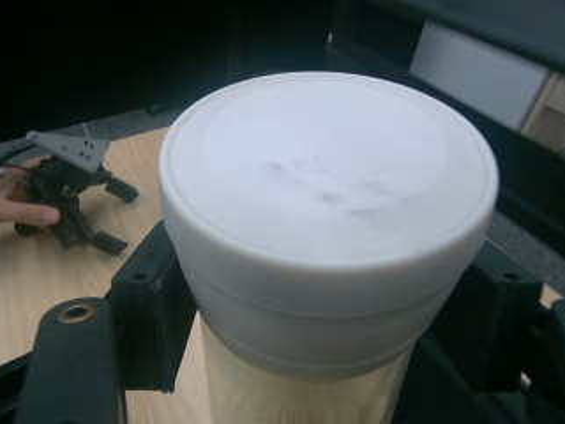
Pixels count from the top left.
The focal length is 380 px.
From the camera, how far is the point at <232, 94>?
approximately 0.080m
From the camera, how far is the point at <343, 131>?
approximately 0.071m
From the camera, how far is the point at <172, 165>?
approximately 0.064m
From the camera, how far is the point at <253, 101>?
approximately 0.078m
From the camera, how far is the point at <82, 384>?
approximately 0.052m
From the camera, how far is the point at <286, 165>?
approximately 0.064m
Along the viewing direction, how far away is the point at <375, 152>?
approximately 0.067m
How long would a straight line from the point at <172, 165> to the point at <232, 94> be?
approximately 0.025m
